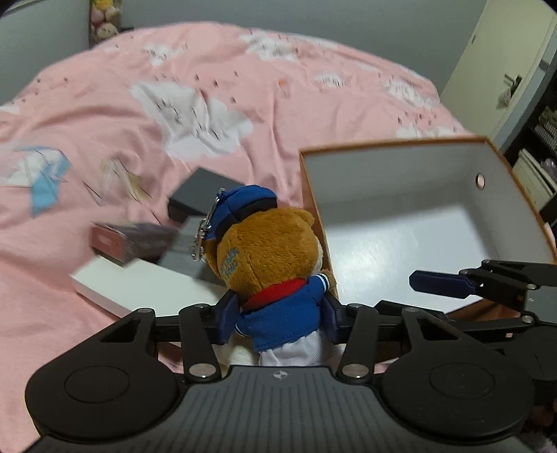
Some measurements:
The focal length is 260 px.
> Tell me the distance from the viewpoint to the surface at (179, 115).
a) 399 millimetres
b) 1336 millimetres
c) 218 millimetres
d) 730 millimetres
a)
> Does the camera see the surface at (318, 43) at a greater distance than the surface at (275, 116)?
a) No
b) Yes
b)
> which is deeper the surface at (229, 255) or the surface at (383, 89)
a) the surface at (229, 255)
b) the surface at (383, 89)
b)
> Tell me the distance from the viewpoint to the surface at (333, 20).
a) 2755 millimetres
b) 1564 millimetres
b)
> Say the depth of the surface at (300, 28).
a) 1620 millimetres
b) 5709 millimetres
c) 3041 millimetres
a)
